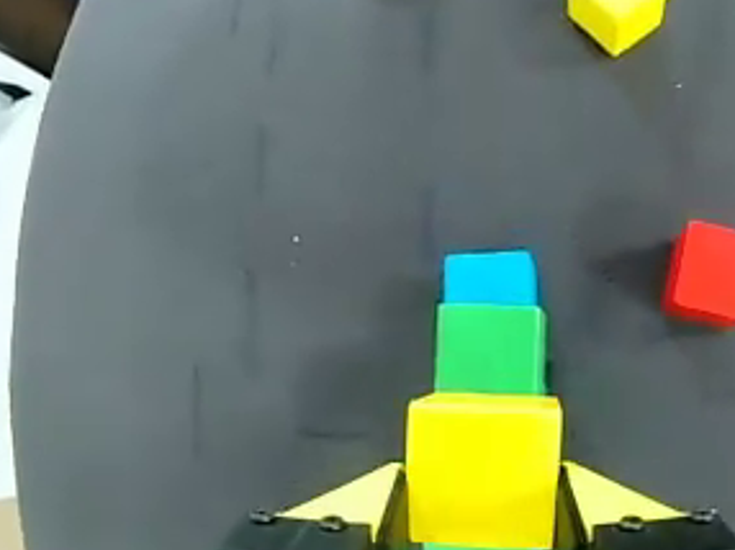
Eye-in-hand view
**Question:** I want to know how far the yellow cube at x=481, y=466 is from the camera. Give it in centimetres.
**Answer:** 10.1 centimetres

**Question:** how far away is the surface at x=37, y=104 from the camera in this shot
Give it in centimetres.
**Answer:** 138.1 centimetres

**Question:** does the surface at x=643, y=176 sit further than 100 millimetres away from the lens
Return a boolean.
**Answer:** True

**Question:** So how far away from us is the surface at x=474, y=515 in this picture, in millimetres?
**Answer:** 100 millimetres

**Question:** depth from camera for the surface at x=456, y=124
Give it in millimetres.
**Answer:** 227 millimetres

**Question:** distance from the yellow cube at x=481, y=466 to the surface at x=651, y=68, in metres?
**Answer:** 0.189 metres

